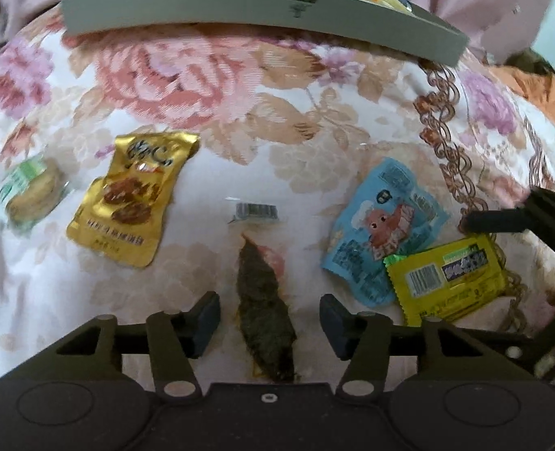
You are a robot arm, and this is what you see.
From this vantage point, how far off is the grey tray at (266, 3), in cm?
The distance between the lens and the grey tray at (266, 3) is 17.2 cm.

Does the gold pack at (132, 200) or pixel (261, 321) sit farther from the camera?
Out of the gold pack at (132, 200) and pixel (261, 321), the one further from the camera is the gold pack at (132, 200).

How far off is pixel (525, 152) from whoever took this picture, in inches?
From the lens, pixel (525, 152) is about 10.4 in away.

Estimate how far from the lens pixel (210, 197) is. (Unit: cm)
Pixel (210, 197) sits 19.0 cm from the camera.

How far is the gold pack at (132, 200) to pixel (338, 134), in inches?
The direct distance between the gold pack at (132, 200) and pixel (338, 134) works out to 6.5 in.

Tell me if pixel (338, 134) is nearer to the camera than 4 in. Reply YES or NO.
NO.

